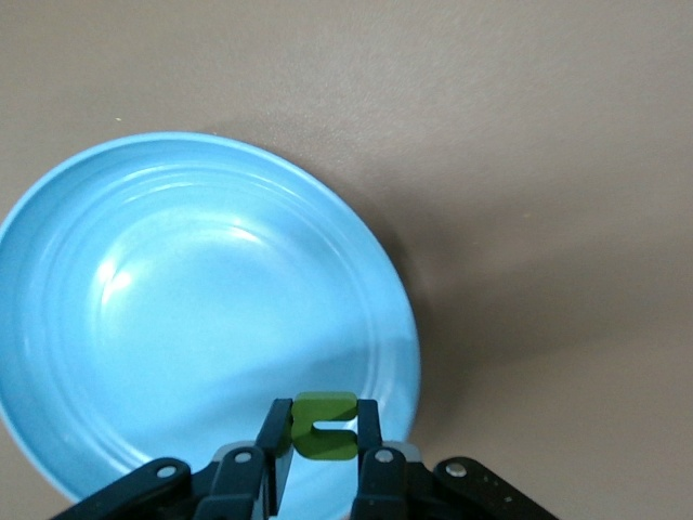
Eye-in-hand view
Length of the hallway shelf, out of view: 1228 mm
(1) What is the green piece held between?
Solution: The black gripper's fingers
(2) What depth does the camera see the spot at pixel <410, 354> at?
Solution: 0.178 m
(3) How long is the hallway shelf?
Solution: The hallway shelf is 1228 mm long.
(4) Estimate the camera's range to the spot at pixel <127, 217>.
Solution: 0.189 m
(5) how far away is the spot at pixel <116, 248> from the camera in this shot
Solution: 0.194 m
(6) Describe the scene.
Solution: A shiny, round blue plate sits on a plain beige-grey surface. At the bottom, a black gripper holds a small green piece shaped like an S or a 5 over the plate's edge. Soft shadows fall to the right of the plate.
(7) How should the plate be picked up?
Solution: Grip it by its raised rim and keep it level as you lift.
